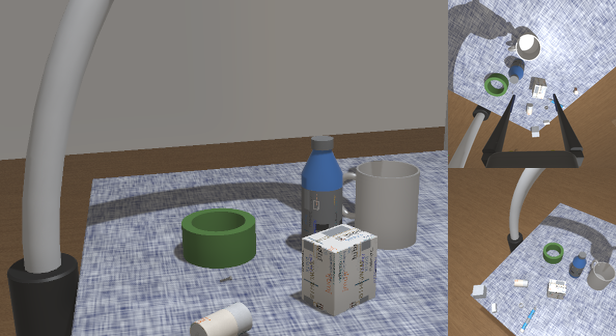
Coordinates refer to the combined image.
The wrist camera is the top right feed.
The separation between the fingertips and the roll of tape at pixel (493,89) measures 42.4 cm.
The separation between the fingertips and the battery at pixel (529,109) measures 44.0 cm.
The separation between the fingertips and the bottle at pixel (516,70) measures 22.9 cm.
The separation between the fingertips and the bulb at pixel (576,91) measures 44.9 cm.
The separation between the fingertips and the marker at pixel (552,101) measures 44.6 cm.
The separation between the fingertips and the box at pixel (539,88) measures 30.6 cm.
